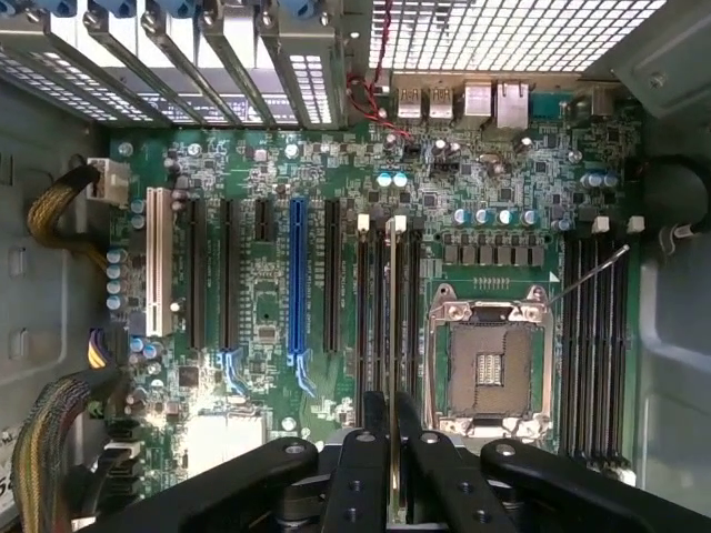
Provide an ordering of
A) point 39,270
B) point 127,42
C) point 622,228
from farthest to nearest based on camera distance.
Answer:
point 622,228
point 39,270
point 127,42

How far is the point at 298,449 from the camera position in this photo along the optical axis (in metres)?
0.10

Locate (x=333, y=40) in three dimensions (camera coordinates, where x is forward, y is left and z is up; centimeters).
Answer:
(15.7, 0.8, 8.3)

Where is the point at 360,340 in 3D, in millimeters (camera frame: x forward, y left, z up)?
(263, -3, -41)

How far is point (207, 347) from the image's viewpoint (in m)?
0.27

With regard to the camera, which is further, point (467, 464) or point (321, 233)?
point (321, 233)

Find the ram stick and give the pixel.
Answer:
(393, 321)

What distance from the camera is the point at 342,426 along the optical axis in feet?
0.87

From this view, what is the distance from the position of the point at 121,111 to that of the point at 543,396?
0.29 metres

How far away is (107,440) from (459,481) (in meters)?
0.25

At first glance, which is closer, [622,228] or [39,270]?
[39,270]

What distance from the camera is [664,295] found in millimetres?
250

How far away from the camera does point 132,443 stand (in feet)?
0.86

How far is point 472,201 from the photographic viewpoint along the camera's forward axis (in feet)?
0.86

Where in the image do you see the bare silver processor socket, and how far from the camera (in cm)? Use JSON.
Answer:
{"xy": [488, 372], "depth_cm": 26.4}

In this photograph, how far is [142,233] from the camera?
0.851 ft

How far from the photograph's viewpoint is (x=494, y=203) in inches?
10.35

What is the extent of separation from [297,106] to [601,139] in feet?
0.60

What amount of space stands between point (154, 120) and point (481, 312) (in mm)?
221
